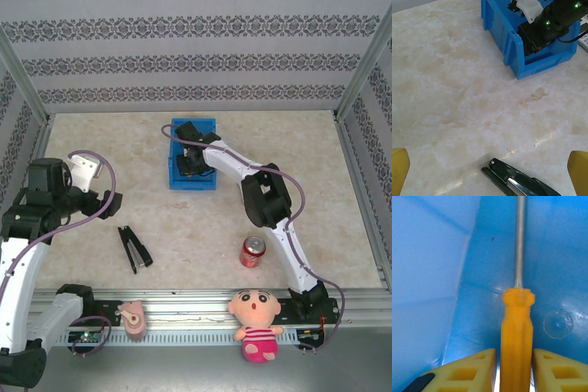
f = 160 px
(1) Should the end effector go left or right so it's aligned with the bin at (421, 257)?
Solution: Pretty sure it's left.
(2) Determine whether the screwdriver at (517, 322) is within 10 millimetres of the end-effector fingertips. Answer yes or no.
Solution: No
(3) in gripper-cam coordinates, is the bin at (421, 257) an up move or a down move?
Solution: Move the hand up.
(4) For this image, determine the depth of the bin at (421, 257).
Solution: It's 63 millimetres away.
